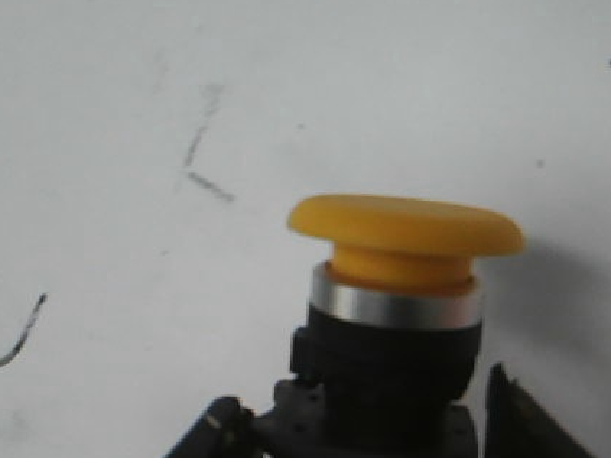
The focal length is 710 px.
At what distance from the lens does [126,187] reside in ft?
0.734

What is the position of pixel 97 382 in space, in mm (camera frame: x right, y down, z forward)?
(-64, 47, 224)

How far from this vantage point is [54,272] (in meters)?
0.231

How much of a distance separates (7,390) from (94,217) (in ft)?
0.209

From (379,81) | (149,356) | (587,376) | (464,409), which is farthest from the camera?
(149,356)

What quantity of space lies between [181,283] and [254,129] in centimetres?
5.1

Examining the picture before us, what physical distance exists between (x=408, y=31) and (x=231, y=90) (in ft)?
0.178

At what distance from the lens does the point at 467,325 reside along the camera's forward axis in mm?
107

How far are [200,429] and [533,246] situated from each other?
0.370 ft

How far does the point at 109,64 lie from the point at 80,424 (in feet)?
0.366

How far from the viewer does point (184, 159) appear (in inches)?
8.55

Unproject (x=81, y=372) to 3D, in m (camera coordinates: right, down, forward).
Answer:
(-0.069, 0.045, 0.226)

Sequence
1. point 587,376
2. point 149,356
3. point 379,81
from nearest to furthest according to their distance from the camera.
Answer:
point 587,376 → point 379,81 → point 149,356

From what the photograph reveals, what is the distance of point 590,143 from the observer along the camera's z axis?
177 millimetres

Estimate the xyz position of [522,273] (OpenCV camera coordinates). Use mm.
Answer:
(56, 12, 181)

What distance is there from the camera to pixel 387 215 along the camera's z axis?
104 mm

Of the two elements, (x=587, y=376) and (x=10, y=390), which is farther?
(x=10, y=390)

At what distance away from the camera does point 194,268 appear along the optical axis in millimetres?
215

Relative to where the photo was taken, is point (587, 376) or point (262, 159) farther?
point (262, 159)

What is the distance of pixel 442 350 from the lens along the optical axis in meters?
0.104

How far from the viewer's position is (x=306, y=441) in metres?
0.095

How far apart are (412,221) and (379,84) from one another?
0.333 ft

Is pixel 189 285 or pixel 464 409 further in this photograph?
pixel 189 285
